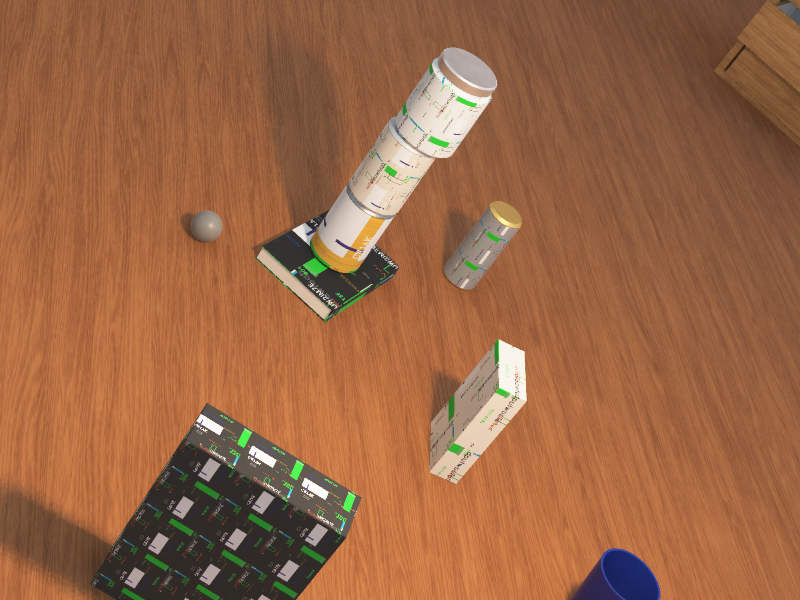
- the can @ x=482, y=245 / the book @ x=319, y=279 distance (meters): 0.27
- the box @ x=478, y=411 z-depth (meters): 1.68
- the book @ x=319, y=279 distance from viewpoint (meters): 1.86
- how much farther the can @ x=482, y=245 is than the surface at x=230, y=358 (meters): 0.31
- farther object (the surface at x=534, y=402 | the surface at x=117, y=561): surface at x=534, y=402
